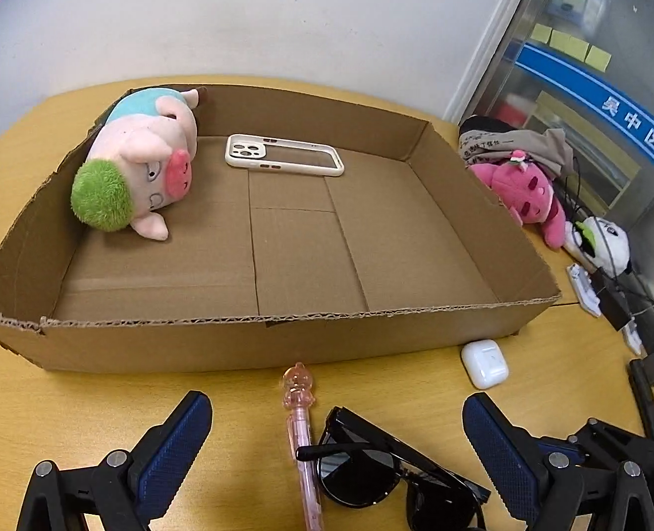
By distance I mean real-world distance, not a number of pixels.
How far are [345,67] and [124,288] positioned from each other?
2.797 ft

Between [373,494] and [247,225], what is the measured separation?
0.239 metres

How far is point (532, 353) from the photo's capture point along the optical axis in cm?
27.0

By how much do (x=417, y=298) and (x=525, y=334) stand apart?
0.496 ft

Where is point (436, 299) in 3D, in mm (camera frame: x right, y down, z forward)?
(105, 31, 277)

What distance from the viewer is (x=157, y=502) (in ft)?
0.178

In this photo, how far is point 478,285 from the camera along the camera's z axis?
31.1cm

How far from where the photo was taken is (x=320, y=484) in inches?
5.44

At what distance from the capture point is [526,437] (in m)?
0.066

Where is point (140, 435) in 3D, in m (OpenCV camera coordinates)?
(-0.114, 0.097, 0.136)

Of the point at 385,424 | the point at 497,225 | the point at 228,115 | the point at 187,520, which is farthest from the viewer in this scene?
the point at 228,115

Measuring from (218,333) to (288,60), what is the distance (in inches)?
33.50

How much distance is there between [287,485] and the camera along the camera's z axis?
0.464 ft

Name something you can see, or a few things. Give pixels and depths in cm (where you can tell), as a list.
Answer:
- phone case (285, 154): 38.1 cm
- cardboard box (263, 340): 14.2 cm
- yellow table (20, 409)
- pig plush (139, 162): 18.4 cm
- sunglasses (392, 479): 14.5 cm
- pink pen (307, 479): 13.9 cm

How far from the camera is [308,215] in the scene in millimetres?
308

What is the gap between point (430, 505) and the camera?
0.452ft

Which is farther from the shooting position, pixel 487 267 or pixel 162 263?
pixel 487 267

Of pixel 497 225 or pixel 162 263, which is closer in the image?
pixel 162 263
